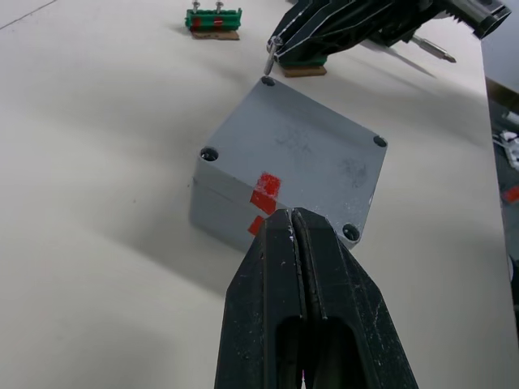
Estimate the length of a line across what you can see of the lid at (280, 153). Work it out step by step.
Actual size: about 7.4 cm
Endpoints: (223, 124), (370, 198)
Size in the image = sqrt((370 - 223)^2 + (198 - 124)^2) = 165 px
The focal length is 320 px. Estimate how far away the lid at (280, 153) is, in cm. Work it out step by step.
Distance from the camera = focal length * actual size / size in the image = 320 * 7.4 / 165 = 14.4 cm
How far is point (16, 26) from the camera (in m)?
0.22
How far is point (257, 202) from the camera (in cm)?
13.3
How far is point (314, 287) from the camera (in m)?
0.06
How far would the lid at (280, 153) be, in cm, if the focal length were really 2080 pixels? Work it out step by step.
Distance from the camera = focal length * actual size / size in the image = 2080 * 7.4 / 165 = 93.3 cm
